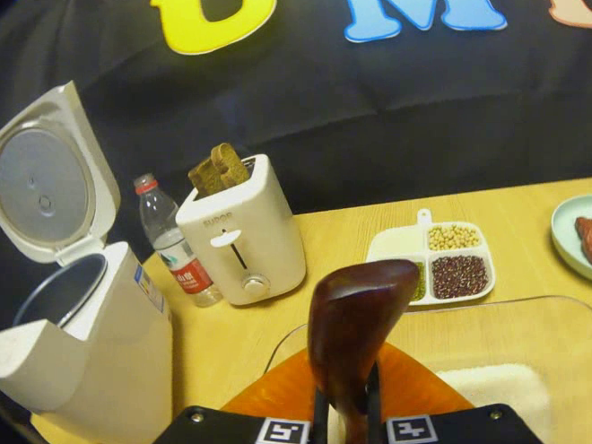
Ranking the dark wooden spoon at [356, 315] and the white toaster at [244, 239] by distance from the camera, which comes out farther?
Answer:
The white toaster
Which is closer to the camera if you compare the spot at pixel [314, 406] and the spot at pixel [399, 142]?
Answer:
The spot at pixel [314, 406]
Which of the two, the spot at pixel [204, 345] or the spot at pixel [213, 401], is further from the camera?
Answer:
The spot at pixel [204, 345]
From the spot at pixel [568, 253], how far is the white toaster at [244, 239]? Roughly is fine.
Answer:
Approx. 38 cm
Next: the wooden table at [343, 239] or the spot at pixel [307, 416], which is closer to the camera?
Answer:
The spot at pixel [307, 416]
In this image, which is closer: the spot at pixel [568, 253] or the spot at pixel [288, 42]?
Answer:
The spot at pixel [568, 253]
